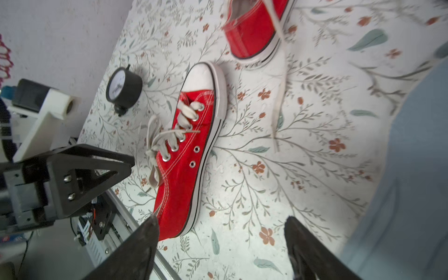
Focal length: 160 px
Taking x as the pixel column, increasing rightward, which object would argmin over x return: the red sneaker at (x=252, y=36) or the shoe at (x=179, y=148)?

The shoe

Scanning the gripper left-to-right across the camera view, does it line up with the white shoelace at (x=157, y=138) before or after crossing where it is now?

Before

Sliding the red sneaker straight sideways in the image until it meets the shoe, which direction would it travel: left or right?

Left

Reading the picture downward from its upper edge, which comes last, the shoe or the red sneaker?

The shoe

